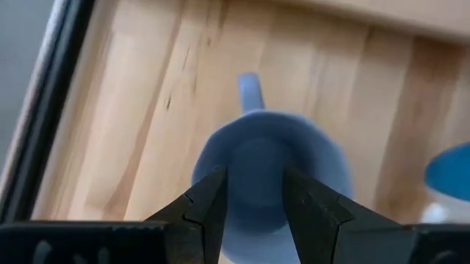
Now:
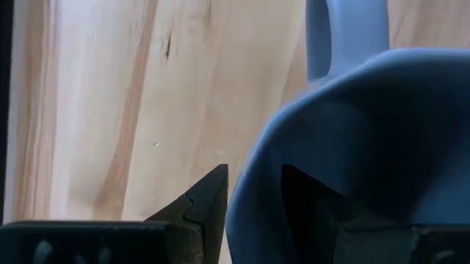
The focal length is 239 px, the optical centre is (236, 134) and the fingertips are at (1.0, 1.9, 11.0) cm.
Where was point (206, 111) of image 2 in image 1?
[190, 144]
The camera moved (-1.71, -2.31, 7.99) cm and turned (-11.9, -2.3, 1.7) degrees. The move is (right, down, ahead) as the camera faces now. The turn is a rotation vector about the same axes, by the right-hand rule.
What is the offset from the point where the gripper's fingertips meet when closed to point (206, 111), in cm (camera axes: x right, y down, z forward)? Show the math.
Same point in image 1: (190, 144)
Lens distortion: small
Without the rotation = (190, 144) rotated by (11.9, 2.3, -1.7) degrees = (199, 95)
Parallax in y = 95 - 111 = -16 px
Pixels from centre = 95 - 134 = -39 px
Depth = (focal length * move down - pixels from centre * move ahead) / parallax = (239 * (-2.31) - (-39) * 7.99) / (-16) = (-552.09 - (-311.61)) / (-16) = -240.48 / (-16) = 15.0 cm
Right of the camera = (x - centre x) * depth / focal length = (206 - 236) * 15.0 / 239 = -1.9 cm
Down from the camera = (y - centre y) * depth / focal length = (111 - 134) * 15.0 / 239 = -1.4 cm
Offset = (right, down, depth) - fingertips = (-1.9, -1.4, 15.0) - (1.0, 1.9, 11.0) = (-2.9, -3.3, 4.0) cm
Is that point where the fingertips would close? no
